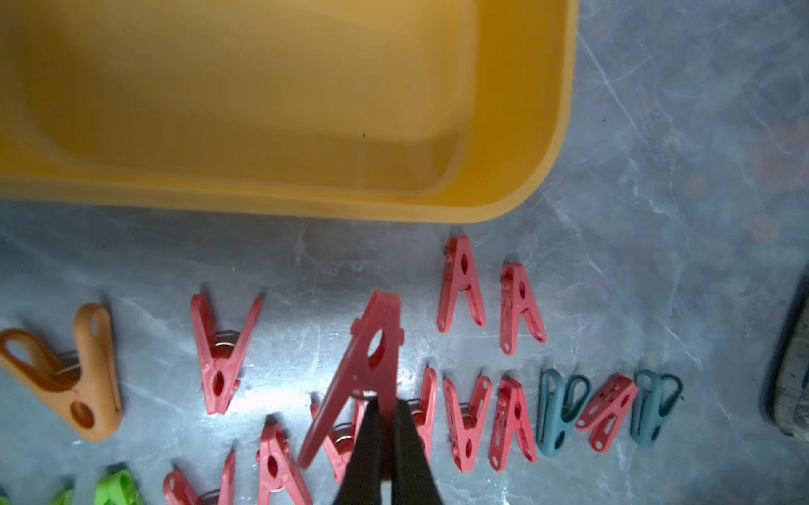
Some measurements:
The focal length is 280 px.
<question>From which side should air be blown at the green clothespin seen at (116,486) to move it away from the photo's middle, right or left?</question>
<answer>right</answer>
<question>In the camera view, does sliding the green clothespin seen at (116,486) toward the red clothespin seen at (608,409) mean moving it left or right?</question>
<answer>right</answer>
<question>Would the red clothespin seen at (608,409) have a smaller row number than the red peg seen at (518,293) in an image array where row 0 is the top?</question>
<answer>no</answer>
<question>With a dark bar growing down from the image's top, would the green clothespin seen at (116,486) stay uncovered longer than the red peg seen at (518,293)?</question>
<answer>yes</answer>
